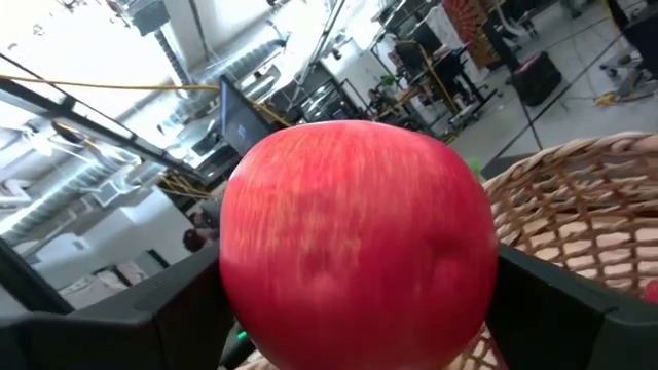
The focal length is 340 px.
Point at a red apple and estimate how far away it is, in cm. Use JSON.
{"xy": [357, 251], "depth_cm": 6.8}
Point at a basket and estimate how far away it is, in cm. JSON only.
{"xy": [574, 196], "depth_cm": 26.6}
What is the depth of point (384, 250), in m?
0.068
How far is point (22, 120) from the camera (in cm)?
309.8
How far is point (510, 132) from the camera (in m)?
3.257
